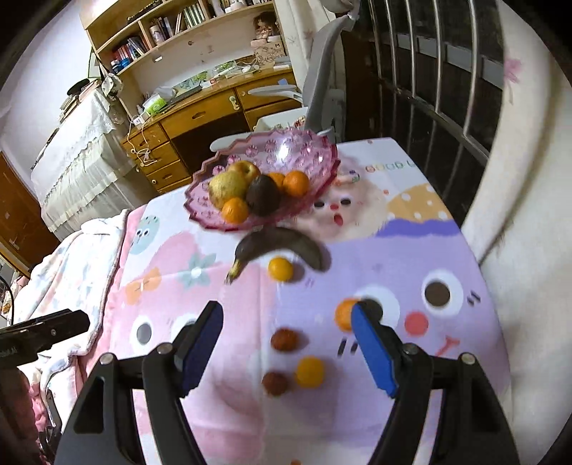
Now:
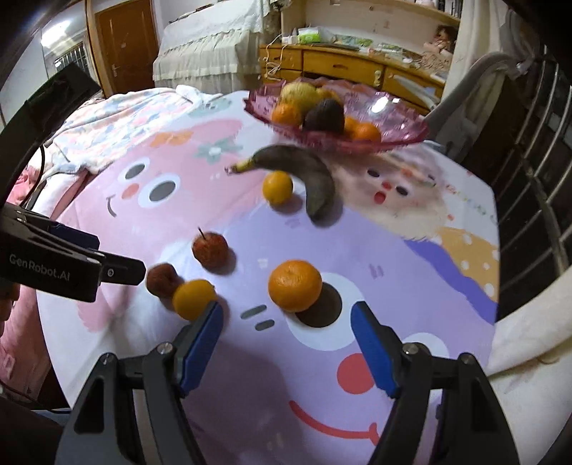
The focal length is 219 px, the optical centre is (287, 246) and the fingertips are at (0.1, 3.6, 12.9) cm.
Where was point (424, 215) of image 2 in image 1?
[371, 207]
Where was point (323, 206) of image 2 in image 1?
[320, 258]
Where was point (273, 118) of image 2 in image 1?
[227, 220]
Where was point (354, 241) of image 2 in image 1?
[351, 262]
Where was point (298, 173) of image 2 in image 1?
[280, 247]
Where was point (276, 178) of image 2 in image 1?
[275, 262]
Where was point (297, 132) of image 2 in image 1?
[259, 221]
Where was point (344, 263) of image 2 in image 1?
[360, 279]
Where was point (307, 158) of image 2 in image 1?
[279, 233]
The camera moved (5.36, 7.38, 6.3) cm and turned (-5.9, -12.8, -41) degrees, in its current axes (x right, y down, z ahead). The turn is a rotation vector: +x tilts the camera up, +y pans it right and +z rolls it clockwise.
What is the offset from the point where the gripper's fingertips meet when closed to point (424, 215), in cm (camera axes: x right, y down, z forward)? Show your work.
Same point in image 1: (371, 207)
Lens distortion: too large to triangulate
Depth by eye ≈ 22.5 cm
Right of the camera ≈ 16.5 cm
Down from the camera ≈ -3.7 cm
Offset = (right, down, depth) - fingertips = (16.5, -3.7, 22.5) - (0.1, 3.6, 12.9) = (16.4, -7.3, 9.6) cm
Would the fingertips close on that exact spot? no
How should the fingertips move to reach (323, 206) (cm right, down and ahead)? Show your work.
Same point in image 1: (320, 258)
Lens distortion: small
Corrected for the turn = (320, 258) rotated by (5.9, 12.8, 41) degrees = (359, 274)
Parallax in y = 274 - 206 = 68 px
Pixels from centre = 274 - 246 = 28 px
Depth = (focal length * move down - pixels from centre * move ahead) / parallax = (219 * 7.38 - 28 * 6.3) / 68 = (1616.22 - 176.4) / 68 = 1439.82 / 68 = 21.2 cm
Right of the camera = (x - centre x) * depth / focal length = (323 - 287) * 21.2 / 219 = 3.5 cm
Down from the camera = (y - centre y) * depth / focal length = (206 - 246) * 21.2 / 219 = -3.9 cm
Offset = (right, down, depth) - fingertips = (3.5, -3.9, 21.2) - (0.1, 3.6, 12.9) = (3.4, -7.5, 8.3) cm
Would the fingertips close on that exact spot? no
